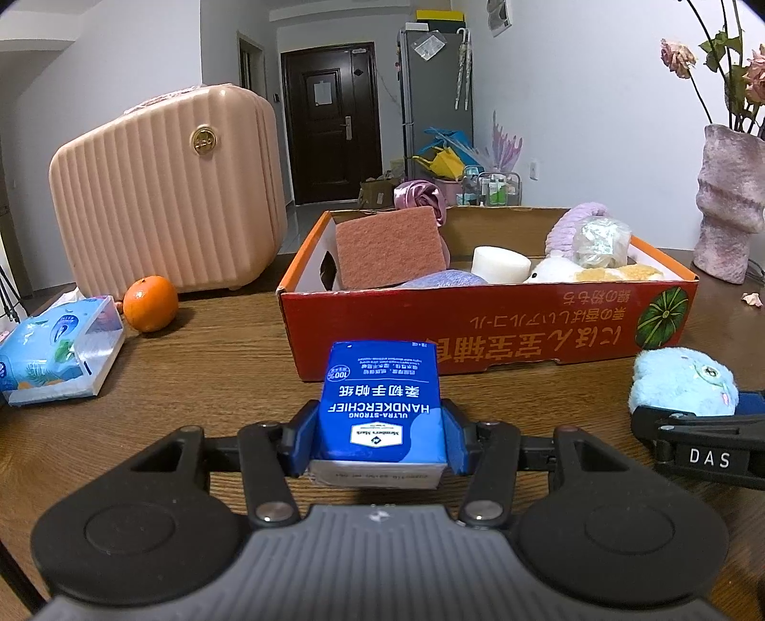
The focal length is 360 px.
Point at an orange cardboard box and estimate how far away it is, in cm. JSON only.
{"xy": [479, 328], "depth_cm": 22.3}
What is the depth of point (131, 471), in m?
0.062
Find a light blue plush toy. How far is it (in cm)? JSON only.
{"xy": [673, 378], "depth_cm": 16.6}
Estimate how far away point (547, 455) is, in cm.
9.2
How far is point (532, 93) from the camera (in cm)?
140.5
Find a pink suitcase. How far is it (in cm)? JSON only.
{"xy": [173, 190], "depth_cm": 31.8}
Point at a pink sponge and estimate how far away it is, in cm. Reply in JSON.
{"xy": [386, 249], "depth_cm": 33.4}
